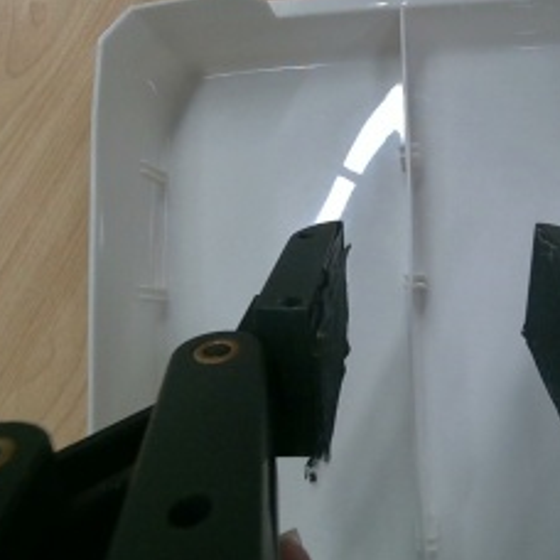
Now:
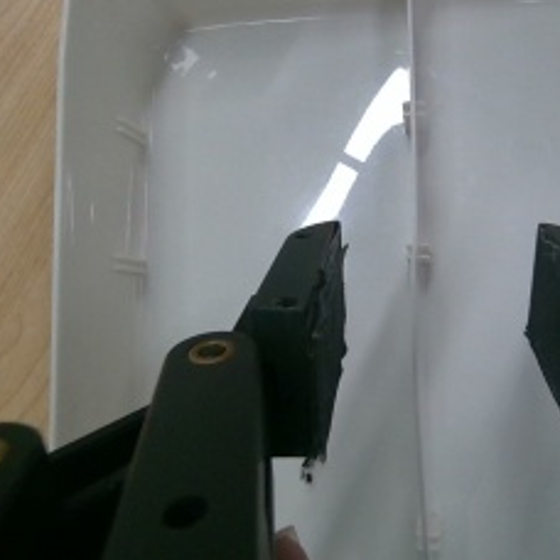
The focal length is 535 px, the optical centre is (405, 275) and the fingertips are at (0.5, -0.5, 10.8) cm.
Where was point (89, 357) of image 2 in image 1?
[118, 378]
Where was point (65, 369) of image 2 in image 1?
[97, 390]
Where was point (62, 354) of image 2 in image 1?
[94, 377]
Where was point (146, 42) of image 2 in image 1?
[166, 89]
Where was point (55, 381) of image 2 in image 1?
[91, 403]
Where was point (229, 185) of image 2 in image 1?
[241, 215]
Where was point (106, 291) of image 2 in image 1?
[132, 317]
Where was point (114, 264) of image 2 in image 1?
[139, 292]
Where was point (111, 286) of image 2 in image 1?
[137, 313]
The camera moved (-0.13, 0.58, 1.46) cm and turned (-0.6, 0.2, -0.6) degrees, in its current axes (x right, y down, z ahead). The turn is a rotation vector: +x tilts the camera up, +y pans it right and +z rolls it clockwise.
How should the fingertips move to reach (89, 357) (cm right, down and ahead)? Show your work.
In image 1: (118, 378)
Lens distortion: small
Corrected for the turn = (118, 378) rotated by (0.6, -0.2, 0.6) degrees = (115, 369)
Parallax in x = 115 − 89 = 26 px
Pixels from centre = 115 − 405 = -290 px
Depth = (focal length × move right − pixels from centre × move ahead) ÷ parallax = (535 × (-0.13) − (-290) × 1.46) ÷ 26 = (-69.55 − (-423.4)) ÷ 26 = 353.85 ÷ 26 = 13.6 cm
Right of the camera = (x − centre x) × depth ÷ focal length = (89 − 405) × 13.6 ÷ 535 = -8.0 cm
Down from the camera = (y − centre y) × depth ÷ focal length = (357 − 275) × 13.6 ÷ 535 = 2.1 cm
Offset = (right, down, depth) − fingertips = (-8.0, 2.1, 13.6) − (0.5, -0.5, 10.8) = (-8.5, 2.6, 2.8) cm
Between the fingers? no
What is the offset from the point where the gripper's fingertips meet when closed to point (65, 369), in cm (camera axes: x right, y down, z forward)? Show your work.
In image 1: (97, 390)
Lens distortion: small
Corrected for the turn = (97, 390) rotated by (0.6, -0.2, 0.6) degrees = (94, 381)
Parallax in x = 94 − 65 = 29 px
Pixels from centre = 94 − 405 = -311 px
Depth = (focal length × move right − pixels from centre × move ahead) ÷ parallax = (535 × (-0.13) − (-311) × 1.46) ÷ 29 = (-69.55 − (-454.06)) ÷ 29 = 384.51 ÷ 29 = 13.3 cm
Right of the camera = (x − centre x) × depth ÷ focal length = (65 − 405) × 13.3 ÷ 535 = -8.5 cm
Down from the camera = (y − centre y) × depth ÷ focal length = (369 − 275) × 13.3 ÷ 535 = 2.3 cm
Offset = (right, down, depth) − fingertips = (-8.5, 2.3, 13.3) − (0.5, -0.5, 10.8) = (-9.0, 2.8, 2.5) cm
Between the fingers? no
